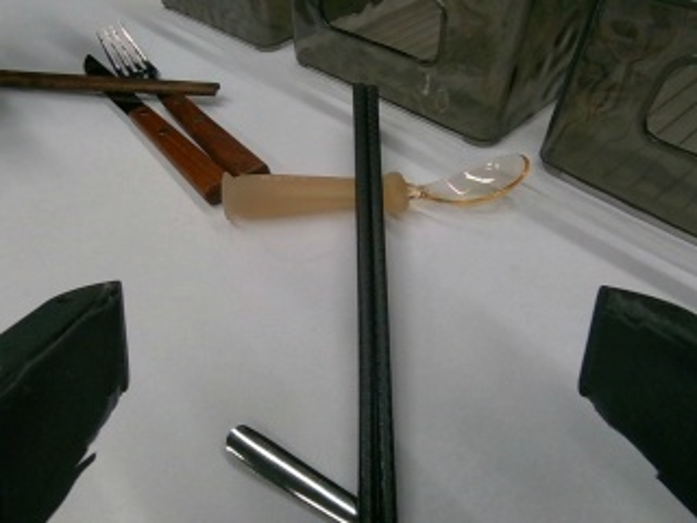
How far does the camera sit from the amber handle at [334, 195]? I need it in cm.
roughly 20 cm
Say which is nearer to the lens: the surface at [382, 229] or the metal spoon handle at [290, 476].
the metal spoon handle at [290, 476]
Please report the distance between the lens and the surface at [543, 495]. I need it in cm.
roughly 13 cm
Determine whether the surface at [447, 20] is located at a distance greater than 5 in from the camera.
yes
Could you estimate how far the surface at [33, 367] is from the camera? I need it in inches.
roughly 2 in
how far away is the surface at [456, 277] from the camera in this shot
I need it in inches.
roughly 7 in
